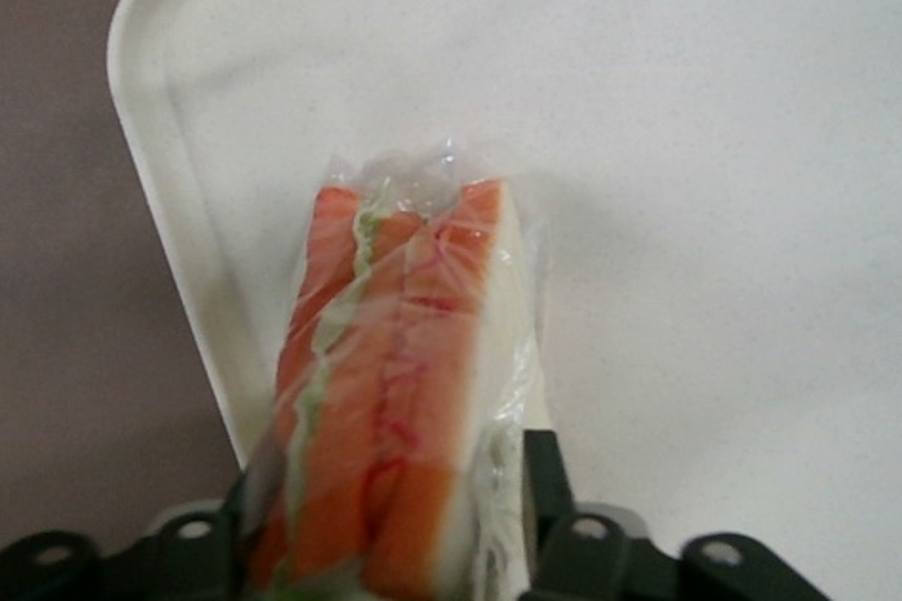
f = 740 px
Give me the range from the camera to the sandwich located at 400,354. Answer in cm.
approximately 15.4 cm

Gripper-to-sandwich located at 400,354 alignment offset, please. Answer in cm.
left by 0.3 cm; up by 2.7 cm

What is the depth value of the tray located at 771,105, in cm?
approximately 20.0 cm

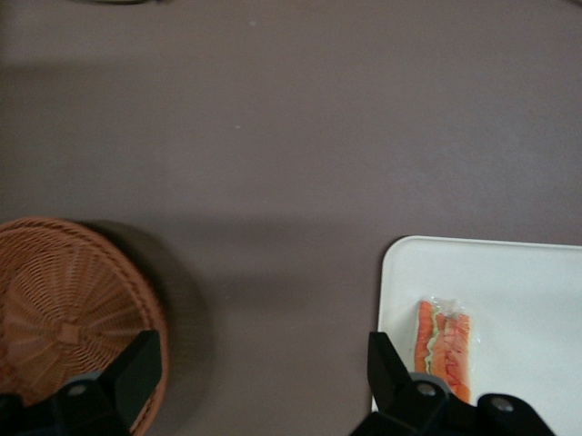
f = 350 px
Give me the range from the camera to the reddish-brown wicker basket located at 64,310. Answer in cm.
approximately 42.6 cm

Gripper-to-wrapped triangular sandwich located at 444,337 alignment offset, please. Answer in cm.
right by 15.6 cm; down by 8.4 cm

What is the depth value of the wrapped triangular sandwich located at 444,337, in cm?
approximately 33.3 cm

